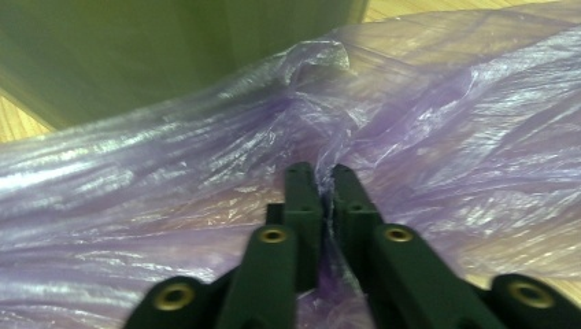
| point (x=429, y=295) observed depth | 2 inches |
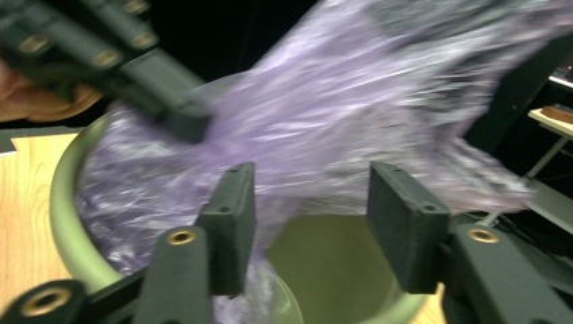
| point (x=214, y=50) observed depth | 53 inches |
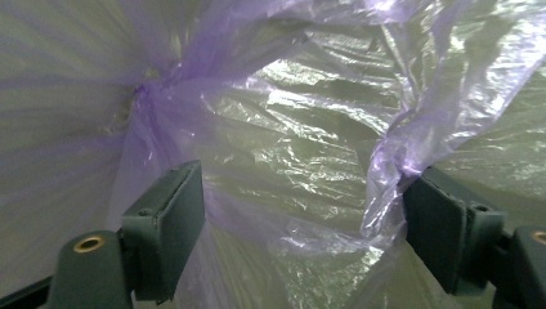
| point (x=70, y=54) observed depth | 8 inches |
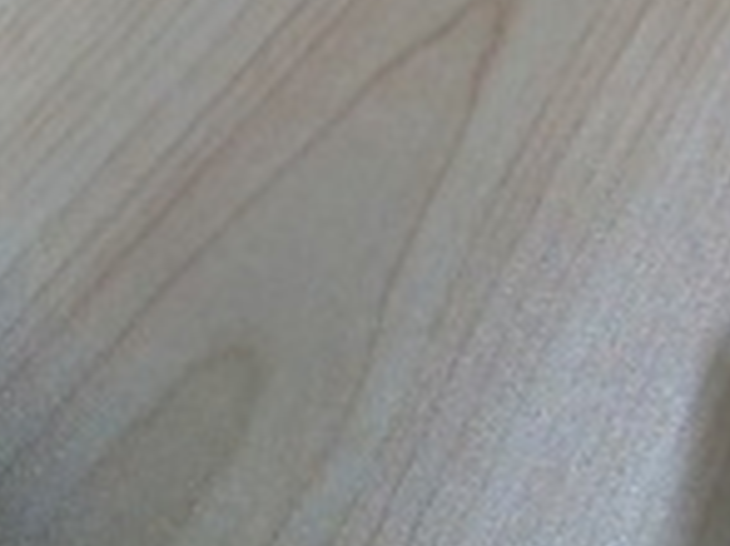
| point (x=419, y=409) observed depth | 4 inches |
